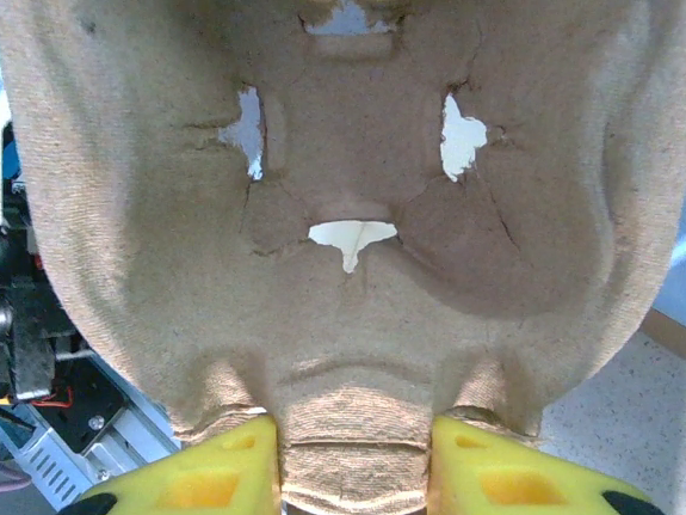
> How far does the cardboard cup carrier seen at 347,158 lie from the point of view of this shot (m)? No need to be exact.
0.11 meters.
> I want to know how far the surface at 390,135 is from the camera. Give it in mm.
111 millimeters.
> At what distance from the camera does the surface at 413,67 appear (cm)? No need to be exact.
11 centimeters.
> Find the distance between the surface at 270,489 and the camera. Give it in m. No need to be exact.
0.07 meters.
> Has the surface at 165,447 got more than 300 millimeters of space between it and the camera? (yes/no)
Yes.
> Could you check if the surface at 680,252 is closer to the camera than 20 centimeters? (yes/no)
No.
